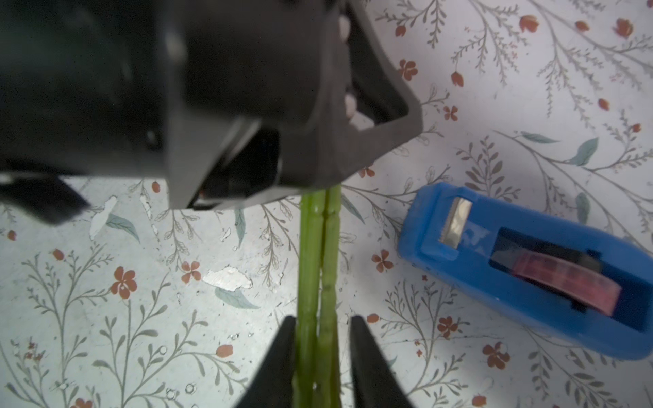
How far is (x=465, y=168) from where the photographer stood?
0.167 metres

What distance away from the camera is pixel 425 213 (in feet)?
0.454

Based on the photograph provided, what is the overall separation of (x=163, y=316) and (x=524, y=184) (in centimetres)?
26.9

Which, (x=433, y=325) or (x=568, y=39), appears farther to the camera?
(x=568, y=39)

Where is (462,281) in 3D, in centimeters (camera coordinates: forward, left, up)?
(12.9, -7.9, -4.3)

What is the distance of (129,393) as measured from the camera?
0.491ft

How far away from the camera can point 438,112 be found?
17.2cm

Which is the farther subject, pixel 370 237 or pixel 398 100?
pixel 370 237

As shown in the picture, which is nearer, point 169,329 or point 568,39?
point 169,329

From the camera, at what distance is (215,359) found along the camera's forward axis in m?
0.152

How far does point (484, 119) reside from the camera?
172 millimetres

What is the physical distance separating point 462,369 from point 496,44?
22.4cm

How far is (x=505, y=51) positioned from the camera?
17.8 centimetres

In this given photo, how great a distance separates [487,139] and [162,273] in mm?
251

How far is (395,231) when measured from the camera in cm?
16.2

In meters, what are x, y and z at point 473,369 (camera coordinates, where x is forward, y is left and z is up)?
(0.151, -0.099, -0.105)

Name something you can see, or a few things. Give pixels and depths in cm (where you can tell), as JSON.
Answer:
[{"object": "stems", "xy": [318, 254]}, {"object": "table", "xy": [141, 282], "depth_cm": 15.8}]

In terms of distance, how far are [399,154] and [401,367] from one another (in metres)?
0.136
